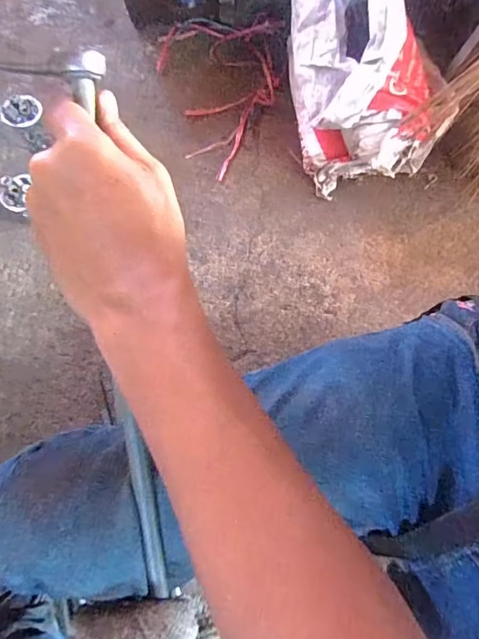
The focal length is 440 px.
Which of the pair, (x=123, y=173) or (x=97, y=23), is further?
(x=97, y=23)

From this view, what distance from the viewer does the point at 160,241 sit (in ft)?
0.725

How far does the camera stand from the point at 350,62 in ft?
2.377

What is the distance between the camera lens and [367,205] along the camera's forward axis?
0.830 metres

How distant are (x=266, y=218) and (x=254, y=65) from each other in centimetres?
37.8

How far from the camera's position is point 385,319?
0.766 metres

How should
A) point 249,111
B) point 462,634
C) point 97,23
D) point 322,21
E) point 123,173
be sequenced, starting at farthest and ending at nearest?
point 97,23
point 249,111
point 322,21
point 462,634
point 123,173

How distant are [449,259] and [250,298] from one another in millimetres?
371

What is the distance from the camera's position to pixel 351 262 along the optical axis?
2.626 ft

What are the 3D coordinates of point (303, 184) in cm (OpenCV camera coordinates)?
(12.7, -26.5, 84.9)

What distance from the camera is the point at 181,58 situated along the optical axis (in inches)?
38.10

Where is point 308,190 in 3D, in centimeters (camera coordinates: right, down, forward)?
(13.5, -25.3, 84.5)

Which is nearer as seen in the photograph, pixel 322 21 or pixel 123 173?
pixel 123 173

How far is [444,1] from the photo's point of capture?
0.851 m

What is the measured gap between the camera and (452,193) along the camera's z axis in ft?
2.710

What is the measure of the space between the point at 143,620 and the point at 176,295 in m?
0.205

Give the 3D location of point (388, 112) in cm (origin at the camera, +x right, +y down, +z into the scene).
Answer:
(24.9, -34.6, 71.1)

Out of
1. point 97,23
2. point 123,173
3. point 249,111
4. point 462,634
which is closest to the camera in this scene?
point 123,173

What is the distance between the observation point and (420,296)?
77.8 centimetres

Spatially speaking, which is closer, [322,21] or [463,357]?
[463,357]

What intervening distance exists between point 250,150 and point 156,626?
79.2cm

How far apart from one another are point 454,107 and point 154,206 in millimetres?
739

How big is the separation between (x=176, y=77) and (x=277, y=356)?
0.665 meters
